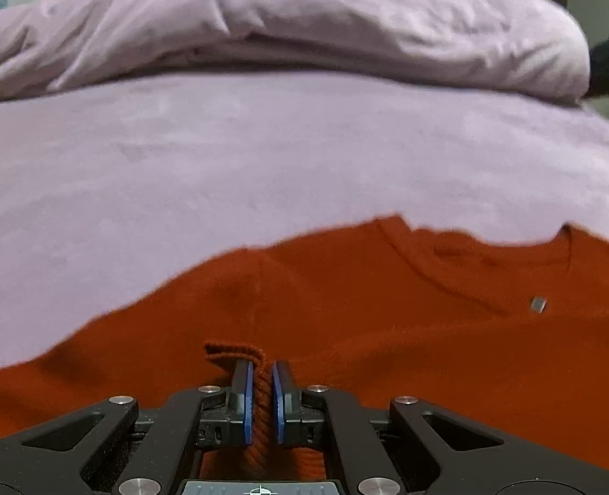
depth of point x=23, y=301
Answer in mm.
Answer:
Around 220 millimetres.
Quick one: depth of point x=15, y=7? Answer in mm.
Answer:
576 millimetres or so.
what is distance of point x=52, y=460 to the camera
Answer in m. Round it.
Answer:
0.06 metres or so.
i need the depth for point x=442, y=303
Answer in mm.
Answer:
The depth is 234 millimetres.
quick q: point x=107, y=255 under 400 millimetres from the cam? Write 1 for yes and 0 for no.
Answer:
1
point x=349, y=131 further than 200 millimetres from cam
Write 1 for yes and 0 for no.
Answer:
1
